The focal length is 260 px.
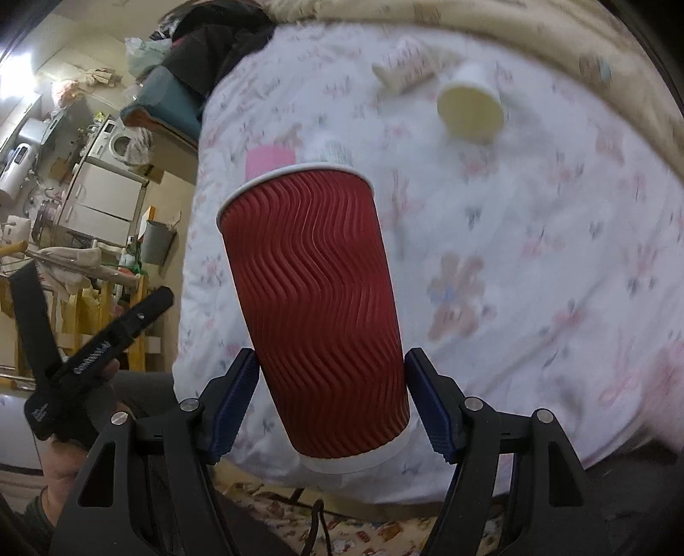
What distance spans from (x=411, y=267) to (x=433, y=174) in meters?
0.10

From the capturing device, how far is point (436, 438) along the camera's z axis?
2.80 inches

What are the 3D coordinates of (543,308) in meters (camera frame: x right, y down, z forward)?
(0.170, 0.019, 0.159)

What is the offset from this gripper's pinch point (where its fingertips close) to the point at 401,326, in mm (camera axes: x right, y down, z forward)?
(59, -1, 91)

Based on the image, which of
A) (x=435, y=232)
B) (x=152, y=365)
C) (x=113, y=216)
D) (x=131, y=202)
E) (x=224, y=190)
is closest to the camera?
(x=435, y=232)

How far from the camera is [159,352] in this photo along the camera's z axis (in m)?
1.31

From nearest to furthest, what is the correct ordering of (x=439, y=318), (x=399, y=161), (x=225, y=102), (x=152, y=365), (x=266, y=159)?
(x=439, y=318)
(x=399, y=161)
(x=266, y=159)
(x=225, y=102)
(x=152, y=365)

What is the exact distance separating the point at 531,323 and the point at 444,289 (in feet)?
0.27

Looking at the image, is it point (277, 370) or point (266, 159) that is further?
point (266, 159)

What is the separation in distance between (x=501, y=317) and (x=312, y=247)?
171 mm

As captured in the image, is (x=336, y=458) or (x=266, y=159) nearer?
(x=336, y=458)

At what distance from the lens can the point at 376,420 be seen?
0.301ft

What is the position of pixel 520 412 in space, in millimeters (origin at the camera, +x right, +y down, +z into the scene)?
(146, 99, 146)

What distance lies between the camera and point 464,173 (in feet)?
0.73

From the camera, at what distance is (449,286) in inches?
8.14

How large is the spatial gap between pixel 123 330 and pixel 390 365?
15.4 cm

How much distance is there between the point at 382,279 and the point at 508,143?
0.778 ft

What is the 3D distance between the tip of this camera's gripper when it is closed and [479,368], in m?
0.13

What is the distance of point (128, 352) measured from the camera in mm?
1228

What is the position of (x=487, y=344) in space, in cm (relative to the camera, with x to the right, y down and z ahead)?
(12.3, 4.7, 17.7)

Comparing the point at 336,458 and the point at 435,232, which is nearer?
the point at 336,458

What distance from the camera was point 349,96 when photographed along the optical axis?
318 millimetres

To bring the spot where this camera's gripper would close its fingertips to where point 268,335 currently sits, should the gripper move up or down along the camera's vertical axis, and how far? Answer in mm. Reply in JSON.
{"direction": "up", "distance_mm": 18}

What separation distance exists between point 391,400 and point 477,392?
121 mm

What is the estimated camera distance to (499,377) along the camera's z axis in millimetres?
164

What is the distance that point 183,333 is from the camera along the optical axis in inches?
13.14

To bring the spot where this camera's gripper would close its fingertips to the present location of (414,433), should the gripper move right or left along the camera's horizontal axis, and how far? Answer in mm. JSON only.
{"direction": "right", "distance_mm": 65}
